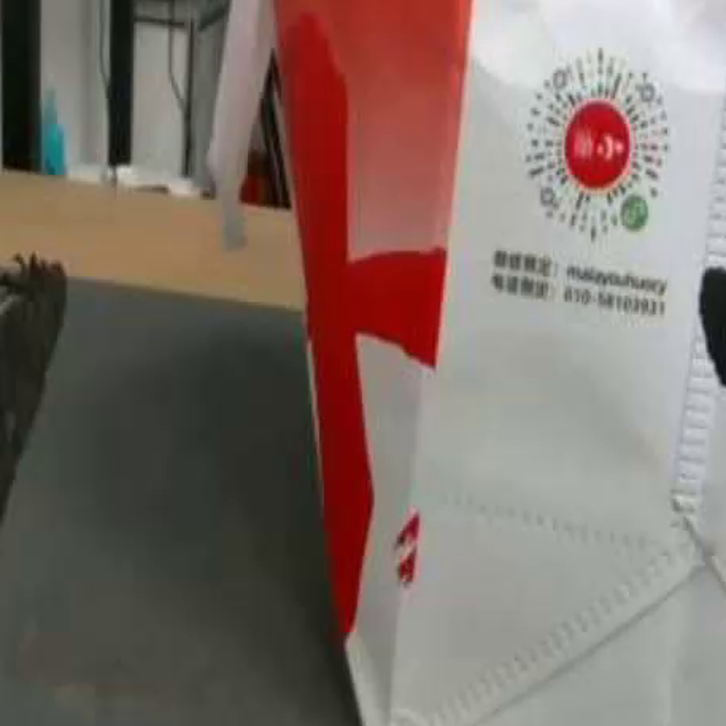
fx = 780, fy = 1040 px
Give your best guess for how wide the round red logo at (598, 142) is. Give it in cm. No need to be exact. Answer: My estimate is 2cm.
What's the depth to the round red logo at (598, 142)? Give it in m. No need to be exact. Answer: It's 0.25m away.
